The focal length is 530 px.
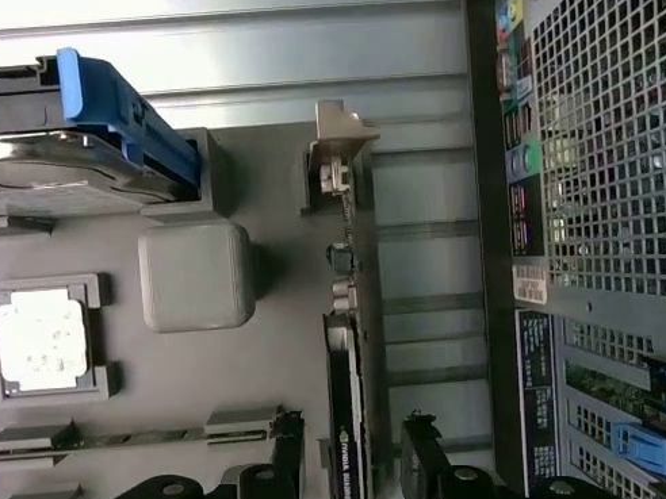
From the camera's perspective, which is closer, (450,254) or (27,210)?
(27,210)

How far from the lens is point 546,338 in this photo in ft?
0.896

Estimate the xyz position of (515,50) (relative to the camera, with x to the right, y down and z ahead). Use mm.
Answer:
(85, -93, 254)

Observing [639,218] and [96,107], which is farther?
[639,218]

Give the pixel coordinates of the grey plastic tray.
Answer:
[259, 392]

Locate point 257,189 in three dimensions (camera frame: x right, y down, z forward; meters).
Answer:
(-0.040, -0.031, 0.283)

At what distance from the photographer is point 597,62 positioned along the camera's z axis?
0.187 m

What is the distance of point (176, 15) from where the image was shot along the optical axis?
0.289 meters

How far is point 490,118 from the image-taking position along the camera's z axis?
274 mm

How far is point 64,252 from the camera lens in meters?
0.275

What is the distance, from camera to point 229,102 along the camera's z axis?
0.288 metres

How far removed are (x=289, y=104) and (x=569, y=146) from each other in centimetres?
14.5

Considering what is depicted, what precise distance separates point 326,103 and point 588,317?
0.128 meters

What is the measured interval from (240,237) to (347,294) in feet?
0.250

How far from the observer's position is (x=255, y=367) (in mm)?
280

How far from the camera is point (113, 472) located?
0.273m

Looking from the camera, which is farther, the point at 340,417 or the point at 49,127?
the point at 340,417

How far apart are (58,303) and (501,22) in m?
0.260

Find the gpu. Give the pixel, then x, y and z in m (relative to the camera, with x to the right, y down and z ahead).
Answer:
[347, 379], at (0.005, 0.051, 0.206)
